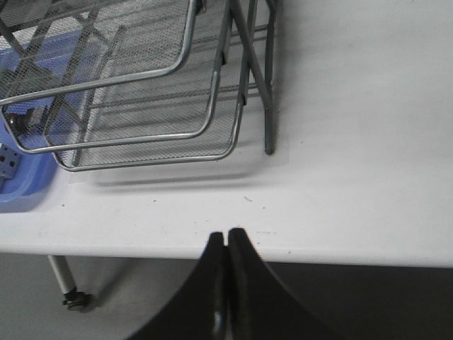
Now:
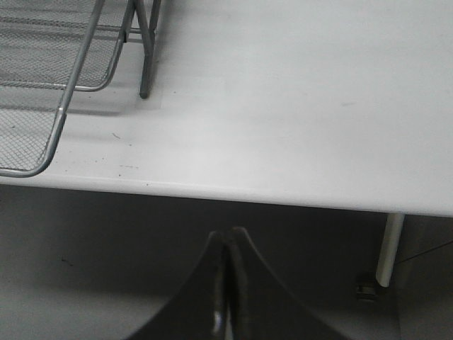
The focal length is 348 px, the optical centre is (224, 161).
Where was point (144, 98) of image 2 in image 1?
[270, 154]
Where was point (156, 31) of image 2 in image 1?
[272, 82]
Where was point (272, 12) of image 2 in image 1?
[401, 28]
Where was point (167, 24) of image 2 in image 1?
[282, 71]
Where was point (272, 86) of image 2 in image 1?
[421, 115]
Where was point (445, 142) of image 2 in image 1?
out of view
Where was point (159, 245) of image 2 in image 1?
[298, 288]
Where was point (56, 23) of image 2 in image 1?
[179, 94]
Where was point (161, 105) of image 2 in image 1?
[290, 159]
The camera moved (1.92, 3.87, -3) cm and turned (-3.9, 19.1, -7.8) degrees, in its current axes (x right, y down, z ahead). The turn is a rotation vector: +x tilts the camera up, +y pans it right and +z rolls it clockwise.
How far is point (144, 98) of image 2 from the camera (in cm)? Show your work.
Match in image 1: (270, 154)
Lens distortion: small
Corrected for the turn = (270, 154) rotated by (3.9, -19.1, 7.8) degrees = (155, 128)
Shift in y = 128 − 98 = 30 px
Pixels from centre = 128 − 161 = -33 px
Depth = (focal length × move down − pixels from centre × move ahead) ÷ shift = (348 × 3.87 − (-33) × (-3)) ÷ 30 = (1346.76 − 99) ÷ 30 = 1247.76 ÷ 30 = 41.6 cm
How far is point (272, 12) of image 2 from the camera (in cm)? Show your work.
Match in image 1: (401, 28)
Lens distortion: small
Corrected for the turn = (401, 28) rotated by (3.9, -19.1, 7.8) degrees = (291, 32)
Shift in y = 32 − 12 = 20 px
Pixels from centre = 32 − 161 = -129 px
Depth = (focal length × move down − pixels from centre × move ahead) ÷ shift = (348 × 3.87 − (-129) × (-3)) ÷ 20 = (1346.76 − 387) ÷ 20 = 959.76 ÷ 20 = 48.0 cm
